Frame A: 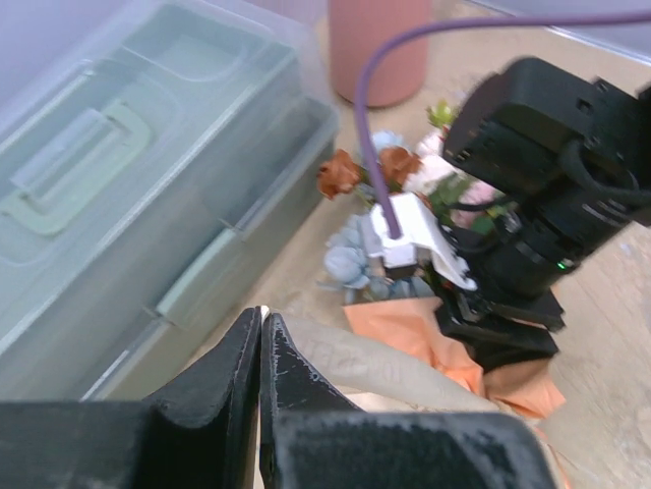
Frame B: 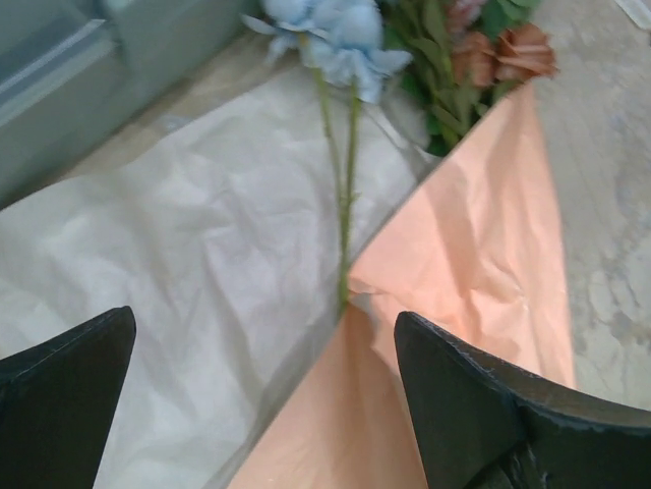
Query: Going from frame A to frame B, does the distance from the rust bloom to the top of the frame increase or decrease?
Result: decrease
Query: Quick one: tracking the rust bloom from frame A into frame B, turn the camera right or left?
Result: right
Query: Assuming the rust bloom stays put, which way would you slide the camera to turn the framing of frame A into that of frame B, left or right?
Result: left
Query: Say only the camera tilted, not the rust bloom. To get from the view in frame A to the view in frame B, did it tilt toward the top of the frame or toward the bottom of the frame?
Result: toward the bottom of the frame
